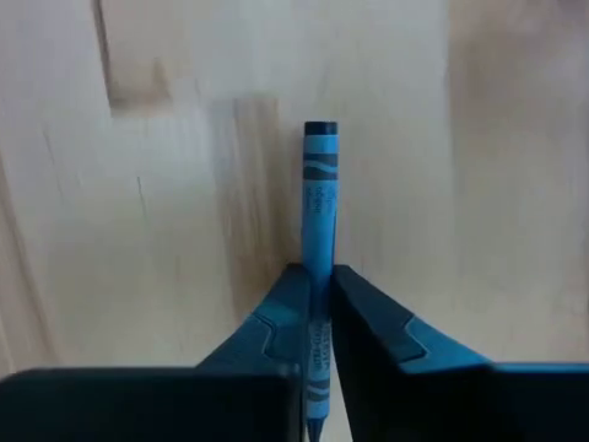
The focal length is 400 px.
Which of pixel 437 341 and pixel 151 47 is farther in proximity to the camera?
pixel 151 47

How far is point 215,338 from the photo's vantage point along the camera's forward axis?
0.116 m

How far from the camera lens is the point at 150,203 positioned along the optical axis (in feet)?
0.357

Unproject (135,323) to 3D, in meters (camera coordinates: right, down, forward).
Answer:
(-0.046, 0.030, 0.115)

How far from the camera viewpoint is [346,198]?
0.355 ft

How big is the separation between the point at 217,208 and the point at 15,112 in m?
0.059

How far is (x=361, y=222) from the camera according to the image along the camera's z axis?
0.109 m

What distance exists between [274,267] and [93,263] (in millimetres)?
51

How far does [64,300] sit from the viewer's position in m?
0.114

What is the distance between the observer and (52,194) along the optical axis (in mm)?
108

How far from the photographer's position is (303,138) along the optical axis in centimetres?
10.0

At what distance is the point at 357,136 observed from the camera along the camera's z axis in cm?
10.5

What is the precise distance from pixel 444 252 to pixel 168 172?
78 millimetres

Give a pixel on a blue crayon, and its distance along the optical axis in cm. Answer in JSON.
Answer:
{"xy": [319, 257], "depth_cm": 10.1}

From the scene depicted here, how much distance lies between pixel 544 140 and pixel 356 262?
59mm

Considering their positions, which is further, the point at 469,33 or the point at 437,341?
the point at 469,33

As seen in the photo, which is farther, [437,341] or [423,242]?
[423,242]

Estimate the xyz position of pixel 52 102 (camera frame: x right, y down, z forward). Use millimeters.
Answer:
(-64, -31, 104)
